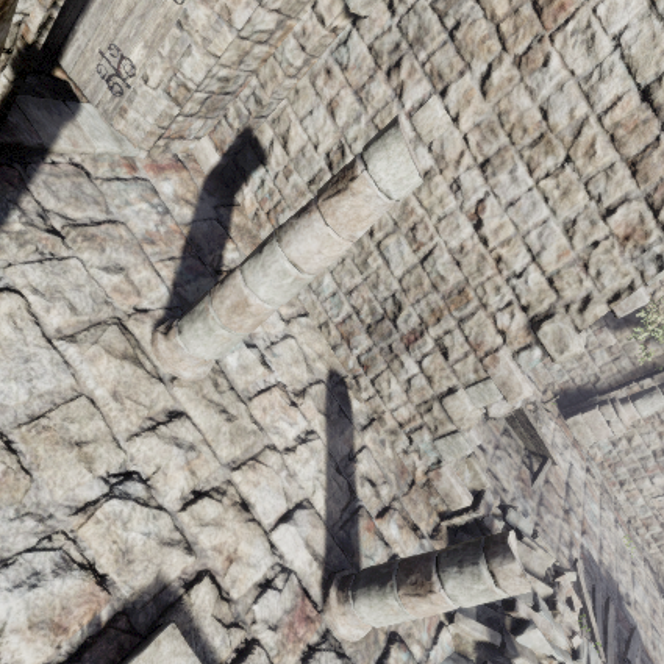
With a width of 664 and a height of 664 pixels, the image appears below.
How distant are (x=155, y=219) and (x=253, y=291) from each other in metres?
2.61

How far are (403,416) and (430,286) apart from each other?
2.07m

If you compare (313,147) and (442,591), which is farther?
(313,147)

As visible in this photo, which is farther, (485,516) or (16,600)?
(485,516)

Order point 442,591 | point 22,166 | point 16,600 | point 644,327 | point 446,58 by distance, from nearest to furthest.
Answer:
point 16,600
point 442,591
point 22,166
point 446,58
point 644,327

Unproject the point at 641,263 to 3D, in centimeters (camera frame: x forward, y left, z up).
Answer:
(578, -347, 74)

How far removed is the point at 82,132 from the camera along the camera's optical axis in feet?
20.5

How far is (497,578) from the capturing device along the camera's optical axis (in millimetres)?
4223

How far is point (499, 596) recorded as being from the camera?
14.2 feet

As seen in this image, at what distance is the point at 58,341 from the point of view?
4.70 m

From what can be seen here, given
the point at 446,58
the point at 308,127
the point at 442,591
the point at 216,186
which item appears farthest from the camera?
the point at 216,186

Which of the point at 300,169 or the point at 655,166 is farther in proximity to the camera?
the point at 300,169

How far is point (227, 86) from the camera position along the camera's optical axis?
22.5ft

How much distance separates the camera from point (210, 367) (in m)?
5.68

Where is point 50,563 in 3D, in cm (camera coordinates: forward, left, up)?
(366, 216, -178)

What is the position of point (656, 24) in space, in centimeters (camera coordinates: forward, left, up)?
(534, -323, 303)

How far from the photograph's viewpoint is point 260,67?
693 cm

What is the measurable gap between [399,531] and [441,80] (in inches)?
231

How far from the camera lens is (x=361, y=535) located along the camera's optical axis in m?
6.30

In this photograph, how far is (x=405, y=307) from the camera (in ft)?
23.6

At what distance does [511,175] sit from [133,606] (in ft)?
19.7

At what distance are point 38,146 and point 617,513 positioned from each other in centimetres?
1702

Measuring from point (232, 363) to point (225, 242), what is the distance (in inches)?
80.6
